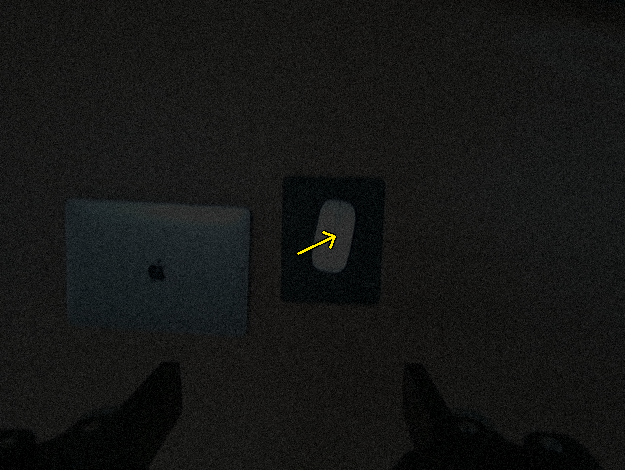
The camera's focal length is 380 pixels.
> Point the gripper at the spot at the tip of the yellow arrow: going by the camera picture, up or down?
up
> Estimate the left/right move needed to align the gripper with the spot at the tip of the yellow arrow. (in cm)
3.9cm right
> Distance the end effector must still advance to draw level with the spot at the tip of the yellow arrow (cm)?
about 43.5cm
